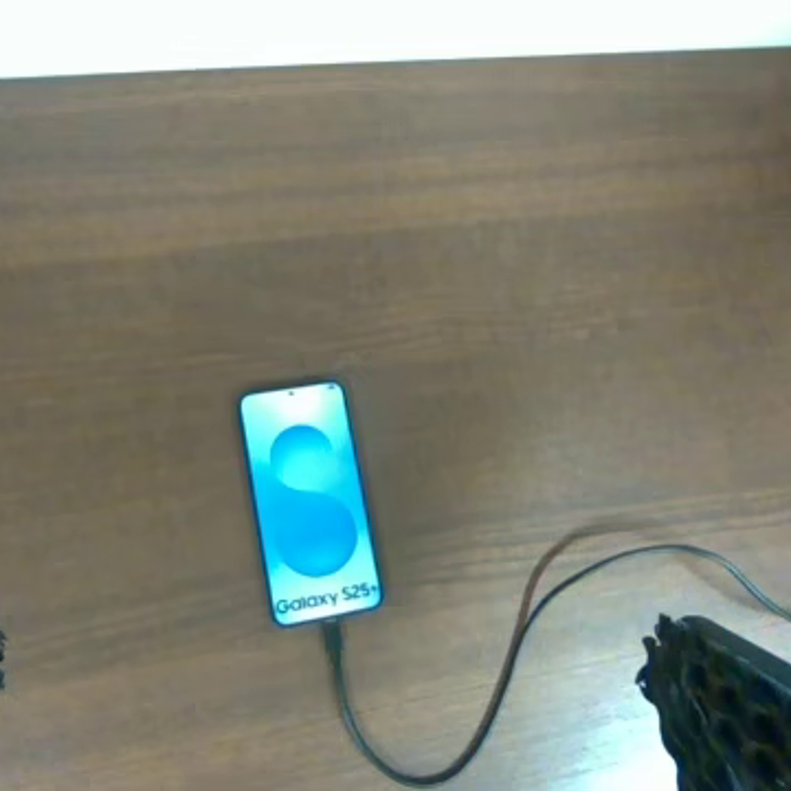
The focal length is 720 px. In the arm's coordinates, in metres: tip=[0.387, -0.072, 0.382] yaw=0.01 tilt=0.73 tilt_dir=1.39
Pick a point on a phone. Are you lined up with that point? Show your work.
Phone: pixel (295, 418)
Spot straight below the gripper: (237, 597)
Offset right in the image ≈ 0.035 m
Offset up in the image ≈ 0.121 m
Image right, in the arm's axes = (cos(yaw), sin(yaw)) = (cos(0.01), sin(0.01)) = (1.000, 0.010)
Image up, in the arm's axes = (-sin(yaw), cos(yaw)) = (-0.010, 1.000)
Move = offset right * image right + offset up * image up = 0.035 * (1.000, 0.010) + 0.121 * (-0.010, 1.000) = (0.034, 0.121) m
Goal = tip + move = (0.387, -0.072) + (0.034, 0.121) = (0.421, 0.049) m
Distance to move = sqrt(0.034^2 + 0.121^2) = 0.126 m
Lined up (within 0.02 m)? 0.126 >= 0.02, so no
